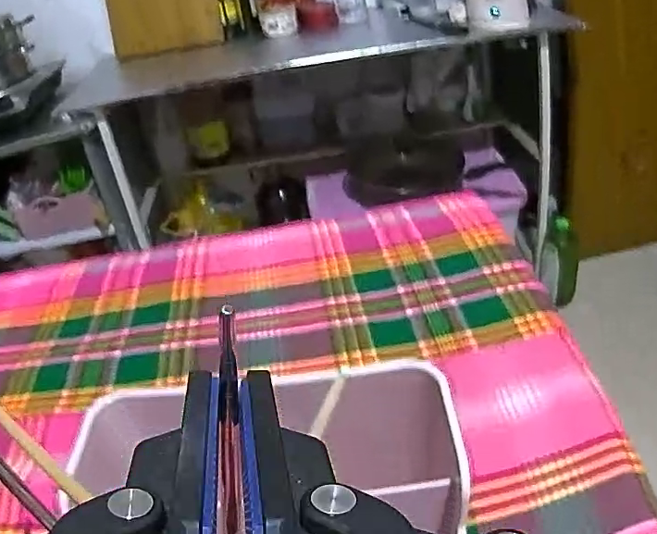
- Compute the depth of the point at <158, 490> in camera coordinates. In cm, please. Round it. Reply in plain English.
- From the lens, the point at <158, 490> is about 8cm away.
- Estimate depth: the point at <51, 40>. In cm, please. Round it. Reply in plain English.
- The point at <51, 40> has a depth from the camera of 143cm.
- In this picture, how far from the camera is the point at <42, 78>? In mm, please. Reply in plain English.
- The estimated depth of the point at <42, 78> from the camera is 1238mm.
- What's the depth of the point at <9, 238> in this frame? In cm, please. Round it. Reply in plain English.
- The point at <9, 238> sits 127cm from the camera.
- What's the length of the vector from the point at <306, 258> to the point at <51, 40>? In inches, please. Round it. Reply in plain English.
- Straight-line distance, the point at <306, 258> to the point at <51, 40>: 53in.
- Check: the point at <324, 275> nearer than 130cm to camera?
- yes
